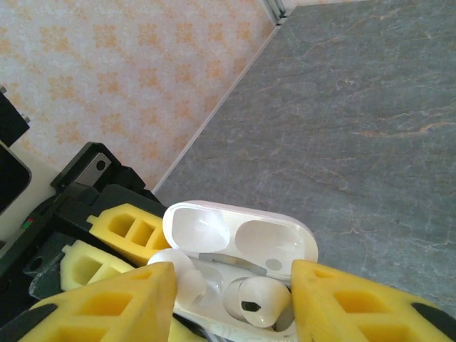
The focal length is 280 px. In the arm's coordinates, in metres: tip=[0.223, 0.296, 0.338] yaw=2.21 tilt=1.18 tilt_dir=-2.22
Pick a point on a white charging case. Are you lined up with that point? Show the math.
White charging case: at (214, 231)
Spot straight below the gripper: (242, 277)
Error right in the picture ≈ -0.007 m
Error up in the picture ≈ 0.017 m
Picture right, in the arm's axes = (cos(yaw), sin(yaw)) = (cos(2.21), sin(2.21)) = (-0.597, 0.803)
Picture up, in the arm's axes = (-sin(yaw), cos(yaw)) = (-0.803, -0.597)
Move = error right × picture right + error up × picture up = -0.007 × (-0.597, 0.803) + 0.017 × (-0.803, -0.597) = (-0.009, -0.016) m
Target = tip + move = (0.223, 0.296) + (-0.009, -0.016) = (0.214, 0.280) m
Length of the move = √((-0.009)² + (-0.016)²) = 0.018 m
Lined up (within 0.02 m)? 0.018 < 0.02, so yes
